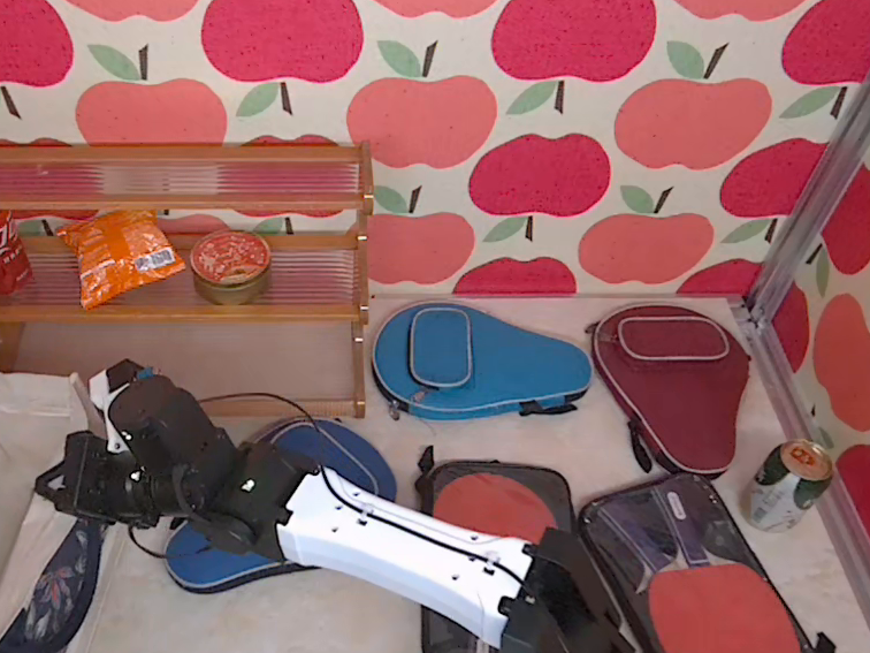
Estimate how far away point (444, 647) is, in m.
0.88
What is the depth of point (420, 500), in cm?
100.8
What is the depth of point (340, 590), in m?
0.95
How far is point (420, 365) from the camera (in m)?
1.10
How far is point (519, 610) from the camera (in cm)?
54.2
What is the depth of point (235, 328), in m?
1.21
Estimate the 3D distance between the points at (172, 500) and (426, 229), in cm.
64.5
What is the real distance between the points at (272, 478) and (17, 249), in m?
0.52
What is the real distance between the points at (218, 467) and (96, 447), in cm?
12.4
